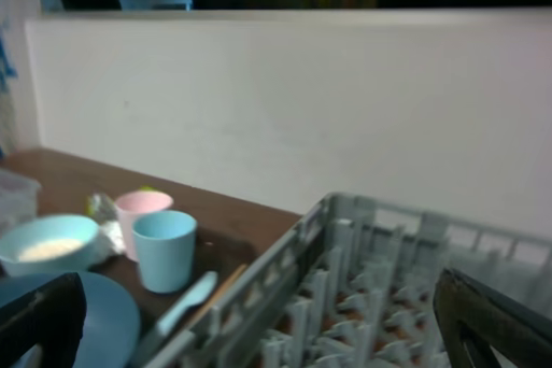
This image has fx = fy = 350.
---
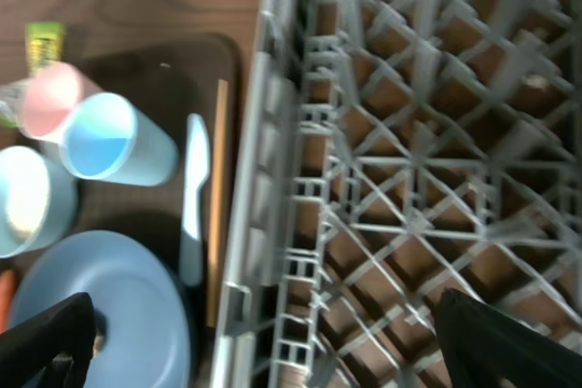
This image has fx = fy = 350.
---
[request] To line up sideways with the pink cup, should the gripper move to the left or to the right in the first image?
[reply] left
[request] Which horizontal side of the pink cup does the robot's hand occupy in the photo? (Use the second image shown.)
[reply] right
